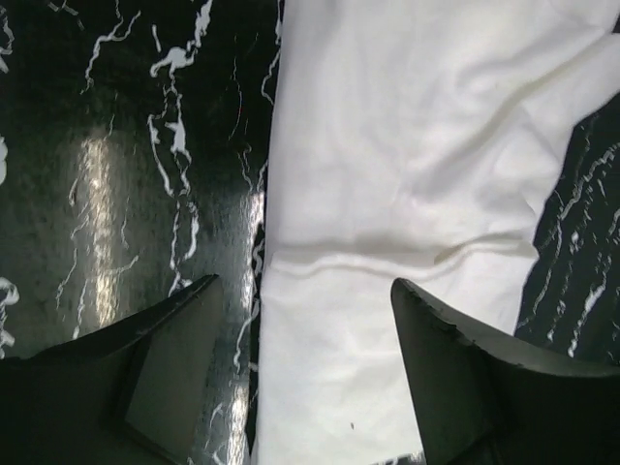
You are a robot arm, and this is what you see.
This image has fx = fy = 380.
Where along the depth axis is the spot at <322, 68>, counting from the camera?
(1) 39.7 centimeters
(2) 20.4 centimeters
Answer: (2) 20.4 centimeters
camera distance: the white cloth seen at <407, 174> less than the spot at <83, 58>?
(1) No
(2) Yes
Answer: (1) No
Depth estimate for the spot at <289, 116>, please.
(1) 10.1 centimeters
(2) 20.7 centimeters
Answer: (2) 20.7 centimeters
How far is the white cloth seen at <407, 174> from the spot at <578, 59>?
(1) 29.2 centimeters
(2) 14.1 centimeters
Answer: (2) 14.1 centimeters
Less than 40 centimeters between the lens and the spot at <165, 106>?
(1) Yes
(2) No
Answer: (1) Yes
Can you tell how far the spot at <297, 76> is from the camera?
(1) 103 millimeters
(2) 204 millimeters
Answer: (2) 204 millimeters
